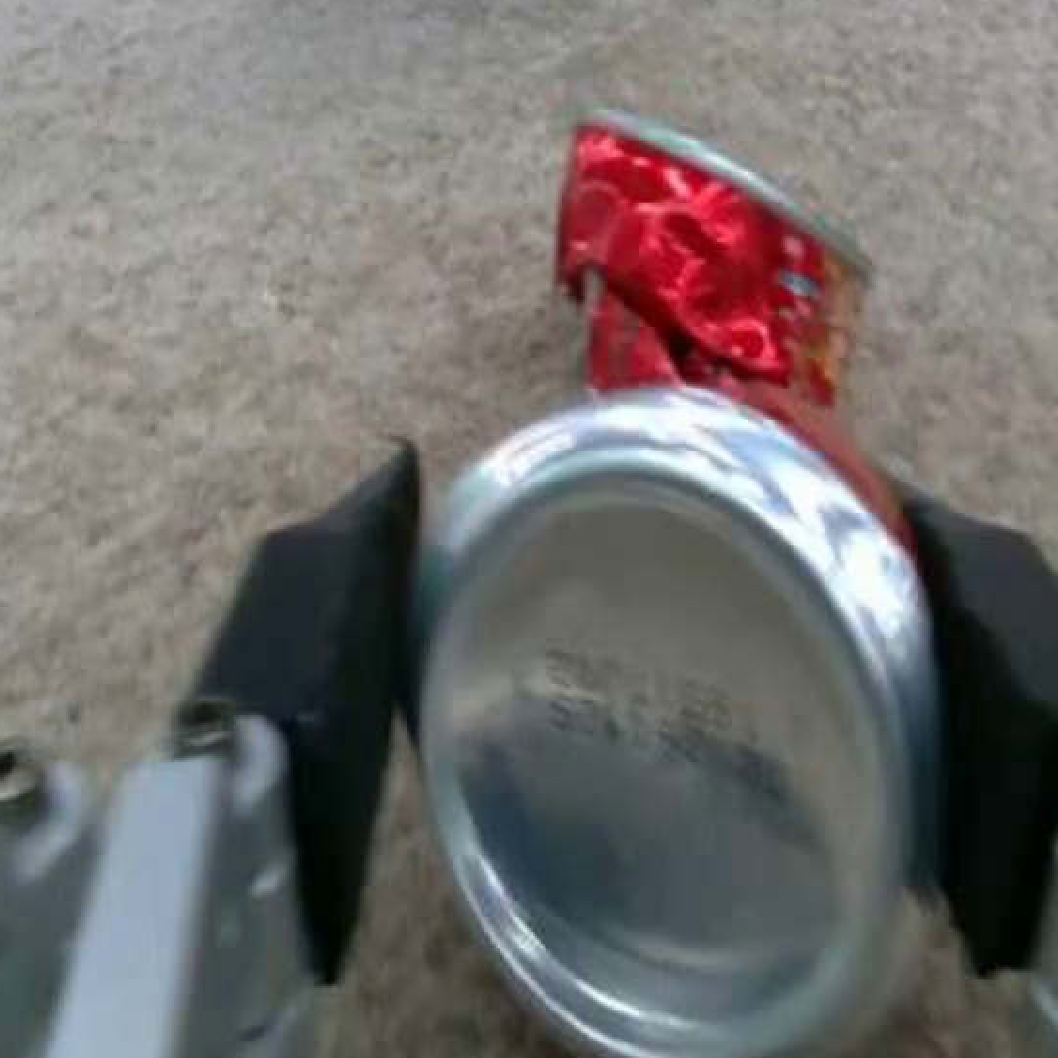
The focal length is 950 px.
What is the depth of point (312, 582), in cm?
9.3
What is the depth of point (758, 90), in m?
0.250
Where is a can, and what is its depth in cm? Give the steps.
Location: (679, 748)
Endpoints: (419, 749), (935, 739)
Size in pixels = √((935 − 419)² + (749 − 739)²) = 516 px
True size ≈ 5.2 cm
Distance from the camera = focal length × true size ÷ size in pixels = 950 × 5.2 ÷ 516 = 9.6 cm
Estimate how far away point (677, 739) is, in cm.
9.4
